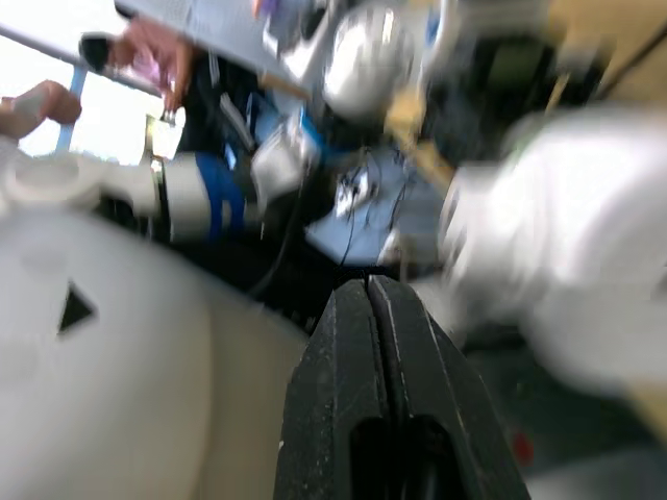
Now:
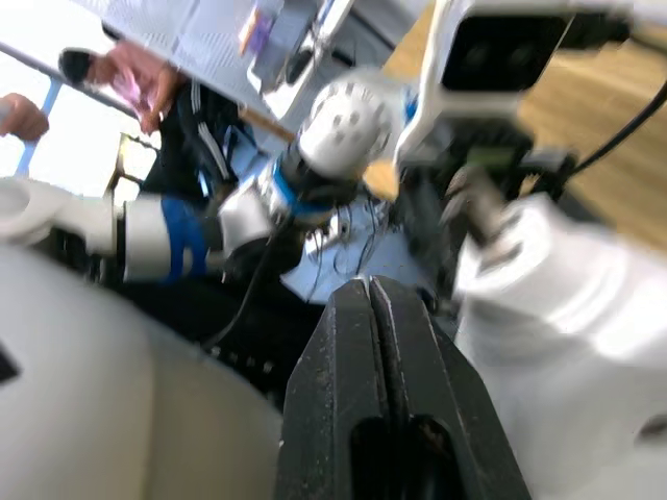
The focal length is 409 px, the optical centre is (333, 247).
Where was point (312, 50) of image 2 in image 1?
[325, 5]
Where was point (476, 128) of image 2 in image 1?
[496, 33]
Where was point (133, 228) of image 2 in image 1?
[174, 187]
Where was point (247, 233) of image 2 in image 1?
[281, 180]
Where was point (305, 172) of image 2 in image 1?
[331, 115]
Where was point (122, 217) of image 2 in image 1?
[162, 179]
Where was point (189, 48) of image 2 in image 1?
[203, 17]
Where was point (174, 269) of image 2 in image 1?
[214, 223]
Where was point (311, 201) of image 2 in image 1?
[339, 143]
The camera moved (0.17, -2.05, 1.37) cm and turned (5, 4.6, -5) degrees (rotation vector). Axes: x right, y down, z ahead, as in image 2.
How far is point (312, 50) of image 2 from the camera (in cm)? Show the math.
Match in image 1: (325, 5)
Lens distortion: small
Without the rotation = (325, 5) rotated by (-5, -4.6, 5) degrees = (312, 49)
Parallax in y = 49 − 50 = -1 px, too small to triangulate
Depth ≈ 105.9 cm
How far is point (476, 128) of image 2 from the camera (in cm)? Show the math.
Match in image 1: (496, 33)
Lens distortion: small
Without the rotation = (496, 33) rotated by (-5, -4.6, 5) degrees = (469, 94)
Parallax in y = 94 − 128 = -34 px
Pixels from centre = 94 − 247 = -153 px
Depth = (focal length × move down − pixels from centre × move ahead) ÷ parallax = (409 × (-2.05) − (-153) × 1.37) ÷ (-34) = (-838.45 − (-209.61)) ÷ (-34) = -628.84 ÷ (-34) = 18.5 cm
